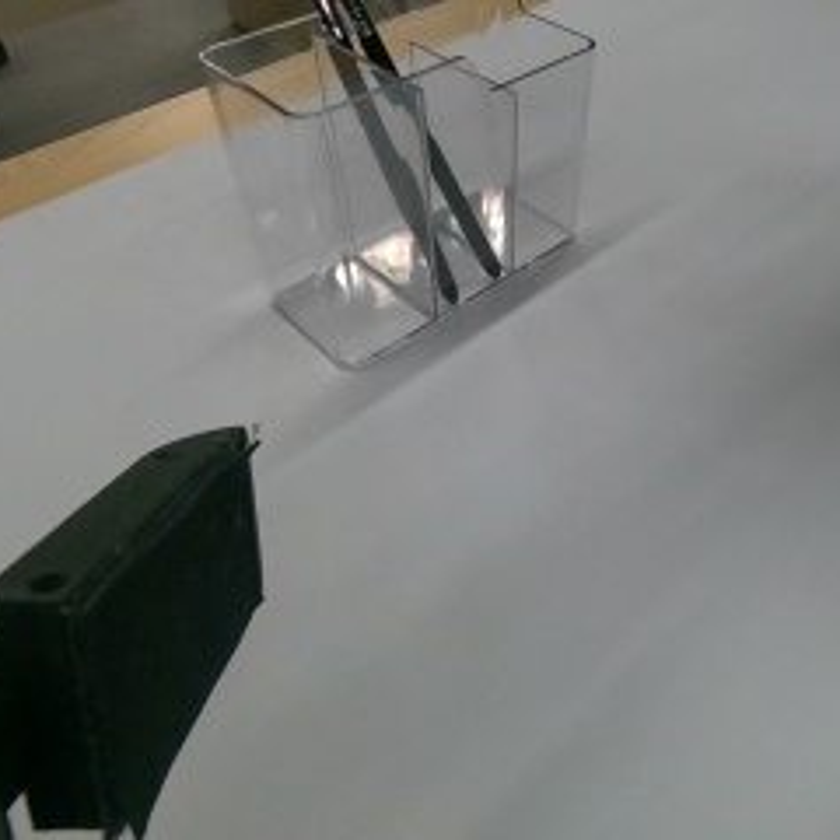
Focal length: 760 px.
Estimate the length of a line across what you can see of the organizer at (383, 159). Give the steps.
Real size ≈ 13.1 cm
Edges: (251, 214), (585, 121)
Size in pixels = √((585 − 251)² + (214 − 121)²) = 347 px
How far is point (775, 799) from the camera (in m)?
0.19
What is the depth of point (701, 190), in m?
0.37
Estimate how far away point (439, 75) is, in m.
0.23
